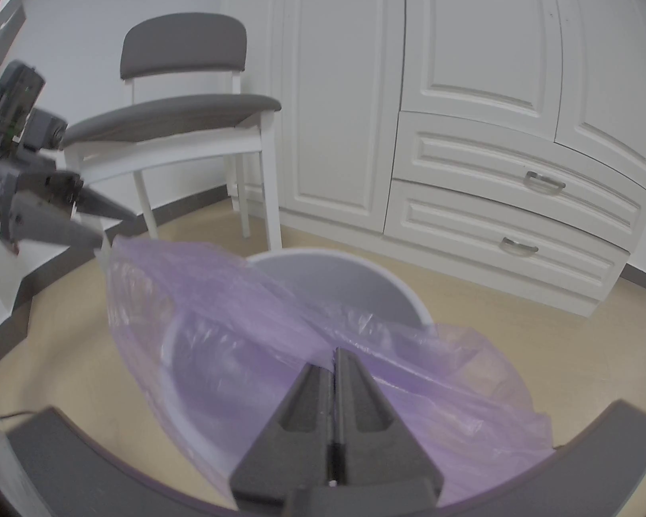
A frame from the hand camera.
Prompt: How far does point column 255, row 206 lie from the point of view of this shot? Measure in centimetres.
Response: approximately 91.0 centimetres

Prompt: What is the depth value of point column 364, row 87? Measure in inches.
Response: approximately 17.5 inches

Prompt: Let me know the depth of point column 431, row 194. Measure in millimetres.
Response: approximately 500 millimetres

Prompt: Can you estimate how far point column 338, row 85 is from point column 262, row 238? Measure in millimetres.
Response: approximately 585 millimetres

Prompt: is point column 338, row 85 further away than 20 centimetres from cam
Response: yes

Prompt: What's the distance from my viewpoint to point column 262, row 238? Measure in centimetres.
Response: approximately 78.2 centimetres

